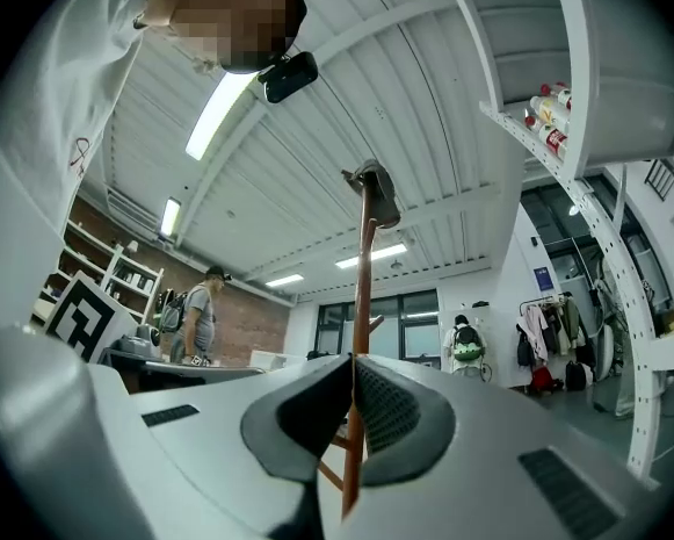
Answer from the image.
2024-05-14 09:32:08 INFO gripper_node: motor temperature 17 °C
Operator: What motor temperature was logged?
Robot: 17 °C
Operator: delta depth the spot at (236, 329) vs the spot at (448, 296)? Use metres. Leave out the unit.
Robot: 1.25
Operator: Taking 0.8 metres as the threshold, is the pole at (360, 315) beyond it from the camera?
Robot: no
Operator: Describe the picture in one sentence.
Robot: A wide-angle view from a gripper shows its jaws at a brown wooden stand with a dark cap-like item on top, in a room with shelves, hanging clothes and a few people.
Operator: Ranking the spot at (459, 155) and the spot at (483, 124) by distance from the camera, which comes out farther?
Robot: spot at (459, 155)
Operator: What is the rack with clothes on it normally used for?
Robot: Hanging up clothes
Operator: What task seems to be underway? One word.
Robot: Grasping
